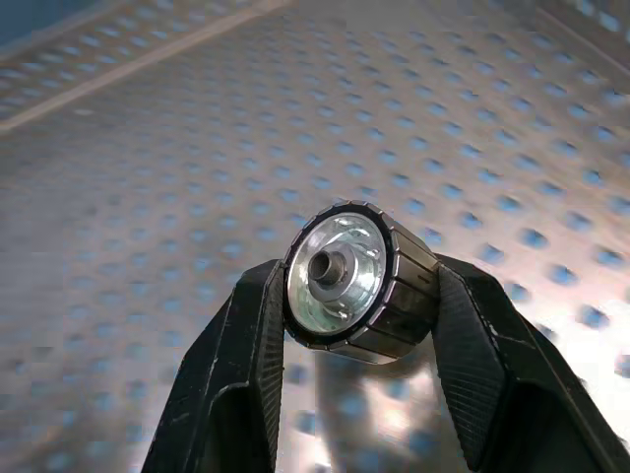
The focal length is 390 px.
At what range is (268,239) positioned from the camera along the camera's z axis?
168mm

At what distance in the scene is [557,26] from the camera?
0.184 metres

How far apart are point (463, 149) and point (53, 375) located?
198 millimetres

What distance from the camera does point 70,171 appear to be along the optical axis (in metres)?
0.242

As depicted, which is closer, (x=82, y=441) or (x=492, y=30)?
(x=82, y=441)

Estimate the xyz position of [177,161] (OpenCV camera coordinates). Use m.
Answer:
(-0.075, -0.043, 0.216)

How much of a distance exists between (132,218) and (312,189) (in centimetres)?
9.8

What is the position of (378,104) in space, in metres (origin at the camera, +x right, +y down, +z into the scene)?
(0.034, -0.067, 0.195)

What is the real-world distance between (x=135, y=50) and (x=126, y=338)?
0.218m

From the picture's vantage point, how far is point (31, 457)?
144mm

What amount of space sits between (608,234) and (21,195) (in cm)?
30.7

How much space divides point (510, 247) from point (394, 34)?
0.150 meters

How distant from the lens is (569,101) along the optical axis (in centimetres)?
16.4

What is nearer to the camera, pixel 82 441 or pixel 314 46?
pixel 82 441

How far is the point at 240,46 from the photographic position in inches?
10.41

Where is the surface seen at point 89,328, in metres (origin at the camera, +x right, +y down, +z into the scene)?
(-0.098, 0.040, 0.170)

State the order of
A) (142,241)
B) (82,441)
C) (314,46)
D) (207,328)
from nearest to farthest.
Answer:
(207,328) < (82,441) < (142,241) < (314,46)

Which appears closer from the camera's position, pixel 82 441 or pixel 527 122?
pixel 82 441

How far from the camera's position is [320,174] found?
18.0cm

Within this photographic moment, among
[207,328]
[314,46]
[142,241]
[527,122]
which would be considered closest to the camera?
[207,328]

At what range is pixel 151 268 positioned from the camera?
0.585 feet

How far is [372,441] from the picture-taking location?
115 mm

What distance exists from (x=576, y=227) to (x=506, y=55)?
0.335 ft
